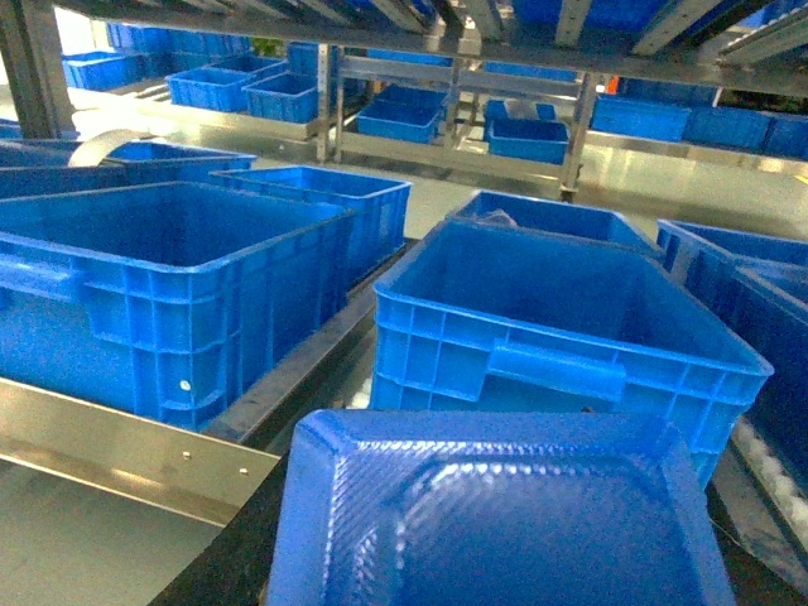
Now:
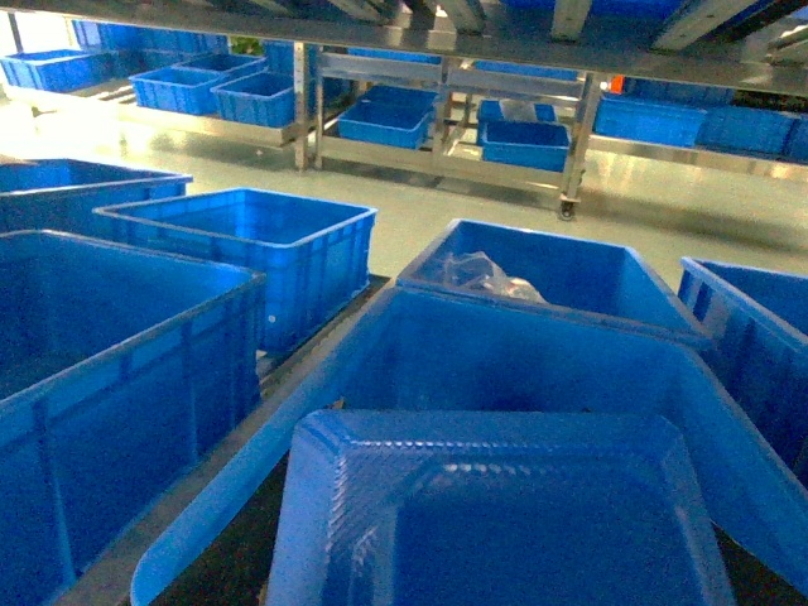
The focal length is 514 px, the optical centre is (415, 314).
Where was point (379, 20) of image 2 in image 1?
[420, 30]
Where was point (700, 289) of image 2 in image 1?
[670, 239]
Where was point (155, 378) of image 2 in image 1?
[307, 259]
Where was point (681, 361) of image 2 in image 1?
[644, 264]
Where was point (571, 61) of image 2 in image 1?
[572, 63]
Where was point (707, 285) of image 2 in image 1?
[676, 236]
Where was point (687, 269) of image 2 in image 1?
[662, 227]
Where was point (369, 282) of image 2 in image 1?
[404, 242]
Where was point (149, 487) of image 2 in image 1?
[298, 333]
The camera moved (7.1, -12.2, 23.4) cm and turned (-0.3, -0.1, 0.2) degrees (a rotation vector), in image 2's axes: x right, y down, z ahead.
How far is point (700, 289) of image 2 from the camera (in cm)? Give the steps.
In image 1: (670, 239)
Lens distortion: small
Corrected for the turn = (670, 239) rotated by (0.3, 0.1, -0.2) degrees = (671, 235)
Parallax in y = 235 - 289 = -54 px
Pixels from centre = 235 - 314 = -79 px
Depth = (focal length · move down - pixels from centre · move ahead) / parallax = (514 · (-12.2) - (-79) · 23.4) / (-54) = (-6270.8 - (-1848.6)) / (-54) = -4422.2 / (-54) = 81.9 cm
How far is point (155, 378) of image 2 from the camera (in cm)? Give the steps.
In image 1: (307, 259)
Lens distortion: small
Corrected for the turn = (307, 259) rotated by (0.3, 0.1, -0.2) degrees = (308, 257)
Parallax in x = 308 - 155 = 153 px
Pixels from centre = 308 - 415 = -107 px
Depth = (focal length · move right - pixels from centre · move ahead) / parallax = (514 · 7.1 - (-107) · 23.4) / 153 = (3649.4 - (-2503.8)) / 153 = 6153.2 / 153 = 40.2 cm
